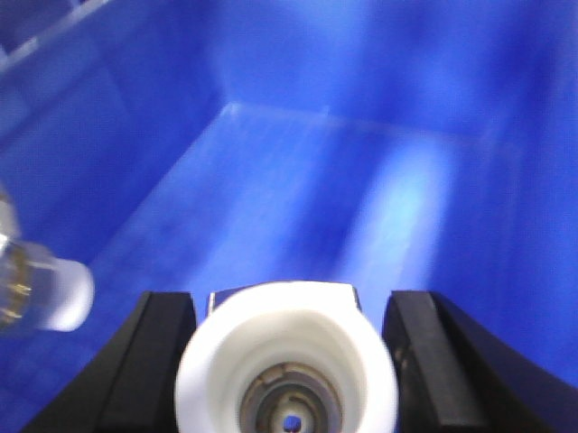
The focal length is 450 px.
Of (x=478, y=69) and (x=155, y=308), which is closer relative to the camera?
(x=155, y=308)

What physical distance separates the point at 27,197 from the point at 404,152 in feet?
0.91

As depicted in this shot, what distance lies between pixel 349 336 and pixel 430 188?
0.28 metres

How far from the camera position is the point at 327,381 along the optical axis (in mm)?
101

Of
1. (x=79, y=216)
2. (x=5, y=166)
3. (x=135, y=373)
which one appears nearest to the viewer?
(x=135, y=373)

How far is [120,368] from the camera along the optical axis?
7.9 cm

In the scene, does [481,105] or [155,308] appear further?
[481,105]

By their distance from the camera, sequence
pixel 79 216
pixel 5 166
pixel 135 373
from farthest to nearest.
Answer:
pixel 79 216 > pixel 5 166 > pixel 135 373

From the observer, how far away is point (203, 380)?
0.09 metres

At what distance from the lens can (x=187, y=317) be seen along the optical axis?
100 millimetres

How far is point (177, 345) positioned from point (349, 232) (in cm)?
26.3

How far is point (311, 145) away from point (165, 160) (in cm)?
13.5

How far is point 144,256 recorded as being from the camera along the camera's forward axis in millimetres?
341

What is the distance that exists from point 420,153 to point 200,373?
1.014 feet

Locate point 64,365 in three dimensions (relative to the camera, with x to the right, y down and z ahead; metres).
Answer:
(-0.148, 0.108, 0.294)

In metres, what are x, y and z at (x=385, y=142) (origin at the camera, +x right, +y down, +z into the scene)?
(0.082, -0.051, 0.375)

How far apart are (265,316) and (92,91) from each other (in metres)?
0.29

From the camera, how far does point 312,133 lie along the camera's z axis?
1.356 ft

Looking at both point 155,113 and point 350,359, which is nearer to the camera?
point 350,359

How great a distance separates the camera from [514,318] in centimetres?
28.3

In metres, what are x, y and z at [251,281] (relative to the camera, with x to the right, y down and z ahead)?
(-0.026, 0.057, 0.316)

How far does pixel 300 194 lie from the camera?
380 mm

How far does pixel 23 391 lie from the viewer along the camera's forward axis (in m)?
0.29
